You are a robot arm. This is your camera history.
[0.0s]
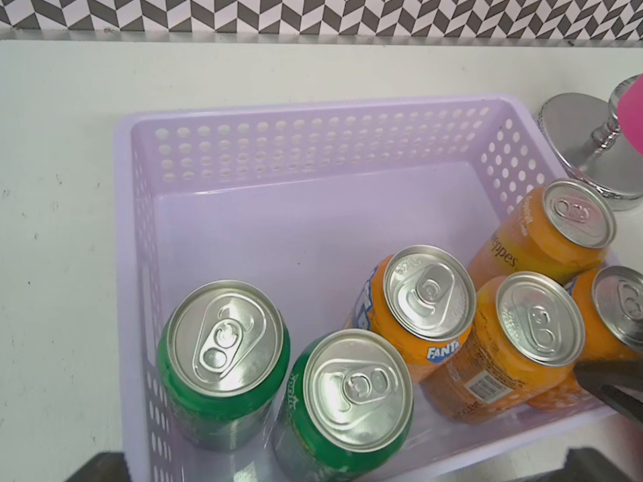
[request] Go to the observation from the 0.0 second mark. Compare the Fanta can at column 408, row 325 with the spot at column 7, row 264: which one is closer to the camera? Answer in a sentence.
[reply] Comparing the Fanta can at column 408, row 325 with the spot at column 7, row 264, the nearer to the camera is the Fanta can at column 408, row 325.
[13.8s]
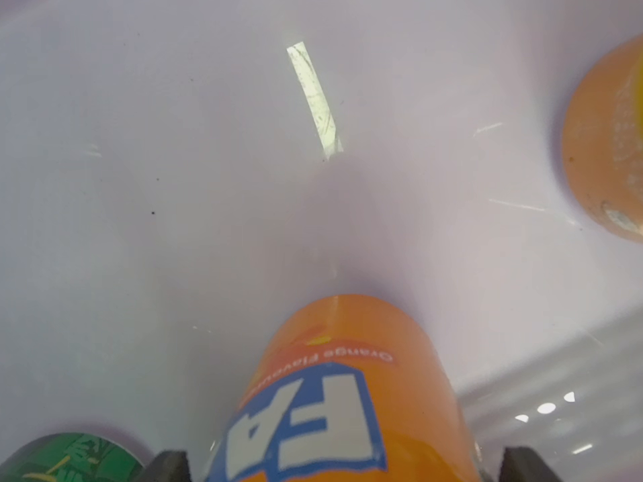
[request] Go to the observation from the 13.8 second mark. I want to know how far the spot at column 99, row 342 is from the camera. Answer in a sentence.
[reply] The distance between the lens and the spot at column 99, row 342 is 172mm.
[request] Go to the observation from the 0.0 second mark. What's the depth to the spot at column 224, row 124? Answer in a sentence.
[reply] The spot at column 224, row 124 has a depth from the camera of 337mm.
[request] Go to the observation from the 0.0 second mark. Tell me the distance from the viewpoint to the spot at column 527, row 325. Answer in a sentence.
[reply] The scene depth at the spot at column 527, row 325 is 263mm.
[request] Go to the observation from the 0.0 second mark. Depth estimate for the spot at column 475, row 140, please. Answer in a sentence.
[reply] Along the camera's viewing axis, the spot at column 475, row 140 is 442mm out.
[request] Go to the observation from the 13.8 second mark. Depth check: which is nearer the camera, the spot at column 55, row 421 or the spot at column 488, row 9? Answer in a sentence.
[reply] Comparing the spot at column 55, row 421 and the spot at column 488, row 9, the smaller distance from the camera belongs to the spot at column 488, row 9.
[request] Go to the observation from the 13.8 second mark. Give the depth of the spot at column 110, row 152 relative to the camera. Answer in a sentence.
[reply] The camera sees the spot at column 110, row 152 at a depth of 161mm.
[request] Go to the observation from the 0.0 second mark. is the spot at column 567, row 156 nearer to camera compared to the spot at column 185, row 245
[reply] no
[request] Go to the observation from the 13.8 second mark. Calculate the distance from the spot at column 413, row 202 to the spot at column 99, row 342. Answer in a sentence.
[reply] Between the spot at column 413, row 202 and the spot at column 99, row 342, the distance is 127mm.
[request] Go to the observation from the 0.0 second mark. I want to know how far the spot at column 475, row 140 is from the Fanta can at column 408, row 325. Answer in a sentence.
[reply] From the spot at column 475, row 140 to the Fanta can at column 408, row 325 it is 263mm.
